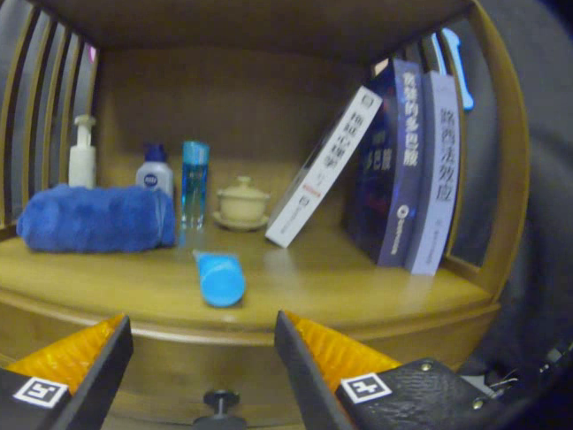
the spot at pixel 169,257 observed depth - 27.2 centimeters
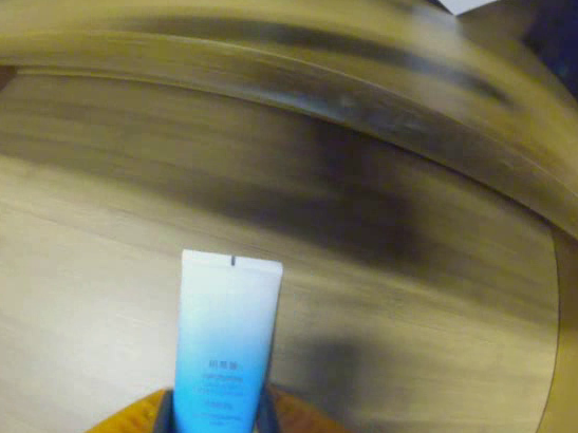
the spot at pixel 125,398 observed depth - 13.6 centimeters
